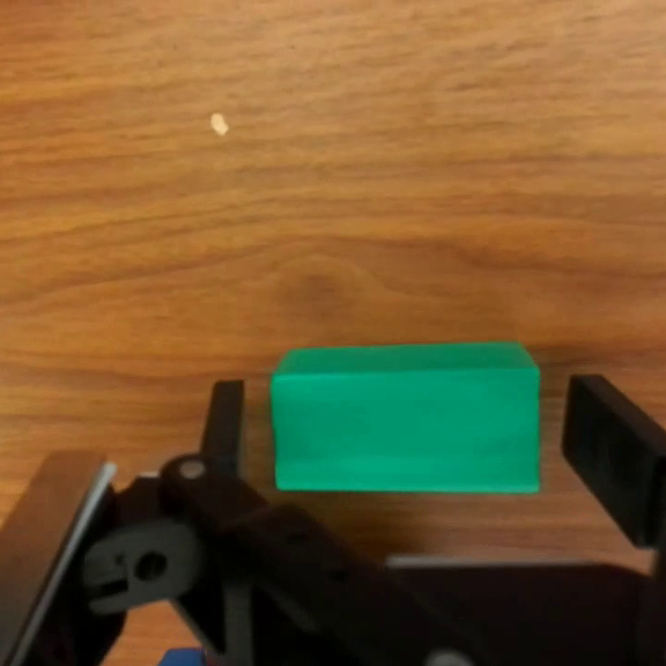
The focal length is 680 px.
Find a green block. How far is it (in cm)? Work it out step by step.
Pixel: (409, 417)
Edge pixels: (273, 417), (538, 417)
Size in the image = 538 − 273 = 265 px
Actual size ≈ 6.0 cm
Depth = focal length × actual size / size in the image = 680 × 6.0 / 265 = 15.4 cm
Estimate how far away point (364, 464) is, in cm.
15.9
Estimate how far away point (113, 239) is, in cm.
19.2
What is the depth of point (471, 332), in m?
0.178
